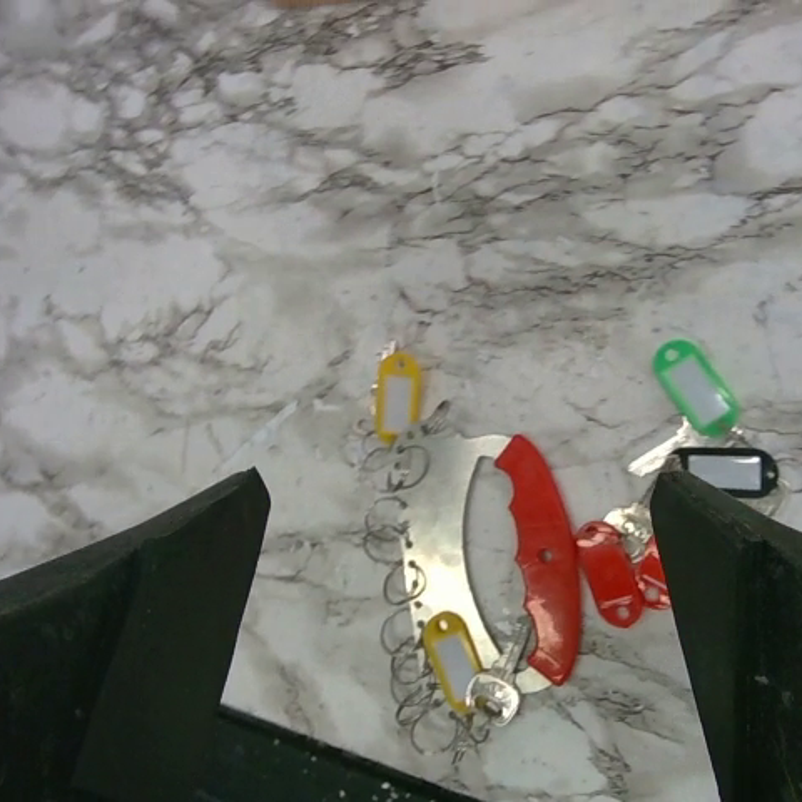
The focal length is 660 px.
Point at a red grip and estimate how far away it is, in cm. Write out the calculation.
Location: (545, 558)
Opposite edges: (524, 437), (564, 681)
Span in the image = sqrt((564 - 524)**2 + (681 - 437)**2) = 247 px
Actual span ~ 11.4 cm
Distance = focal length * actual span / span in the image = 660 * 11.4 / 247 = 30.5 cm
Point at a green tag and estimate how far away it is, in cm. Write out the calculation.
Location: (697, 391)
Opposite edges: (663, 344), (727, 430)
Span in the image = sqrt((727 - 663)**2 + (430 - 344)**2) = 107 px
Actual span ~ 4.8 cm
Distance = focal length * actual span / span in the image = 660 * 4.8 / 107 = 29.6 cm
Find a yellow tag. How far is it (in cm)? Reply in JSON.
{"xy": [448, 647], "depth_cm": 32.5}
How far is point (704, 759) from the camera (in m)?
0.28
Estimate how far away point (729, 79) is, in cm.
30.7
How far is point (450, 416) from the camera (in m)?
0.34
